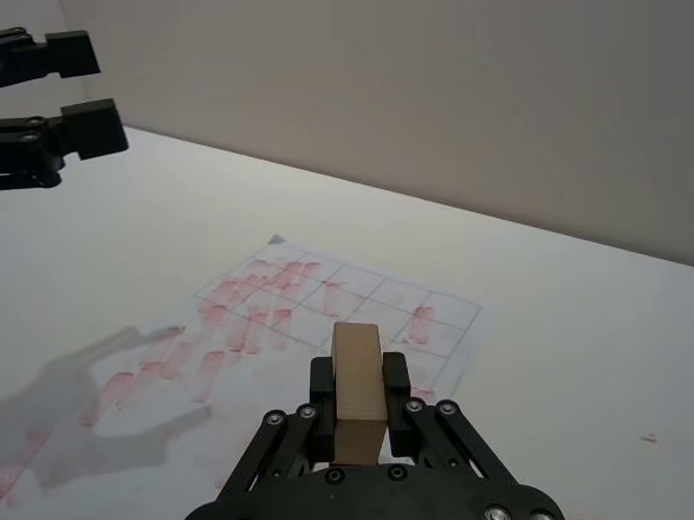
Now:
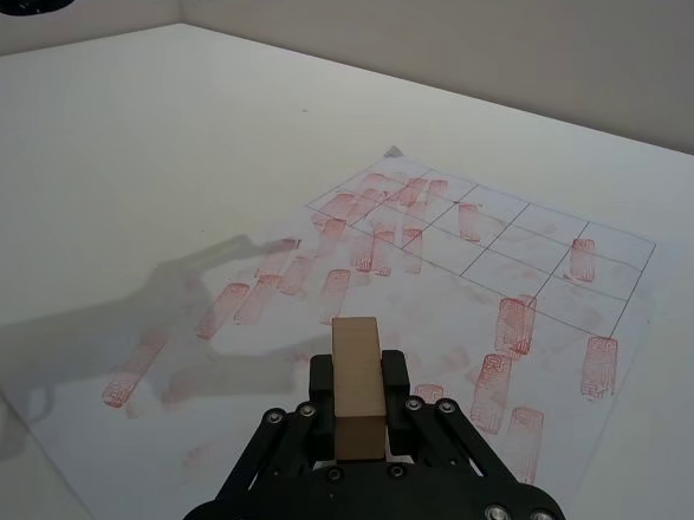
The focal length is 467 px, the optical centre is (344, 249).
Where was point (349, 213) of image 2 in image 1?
[230, 299]
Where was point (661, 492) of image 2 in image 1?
hidden
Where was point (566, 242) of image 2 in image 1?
[410, 311]
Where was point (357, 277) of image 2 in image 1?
[230, 357]
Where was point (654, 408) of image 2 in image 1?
hidden
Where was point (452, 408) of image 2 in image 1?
on the gripper
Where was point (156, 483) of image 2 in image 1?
out of view
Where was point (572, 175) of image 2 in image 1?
[423, 250]
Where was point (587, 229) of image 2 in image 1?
[428, 298]
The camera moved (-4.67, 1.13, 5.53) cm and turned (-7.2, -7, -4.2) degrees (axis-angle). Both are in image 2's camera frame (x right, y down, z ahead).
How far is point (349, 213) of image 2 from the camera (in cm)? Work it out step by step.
Same point in image 1: (230, 299)
Lens distortion: small
Corrected for the turn = (230, 299) rotated by (7.2, 7, 4.2) degrees = (288, 233)
Parallax in x = 288 - 349 = -61 px
Pixels from centre = 288 - 344 = -56 px
Depth = (focal length * move right - pixels from centre * move ahead) / parallax = (467 * (-4.67) - (-56) * 5.53) / (-61) = (-2180.89 - (-309.68)) / (-61) = -1871.21 / (-61) = 30.7 cm
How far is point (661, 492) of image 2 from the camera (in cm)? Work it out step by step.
Same point in image 1: hidden, so can't triangulate
Estimated depth ≈ 16.7 cm
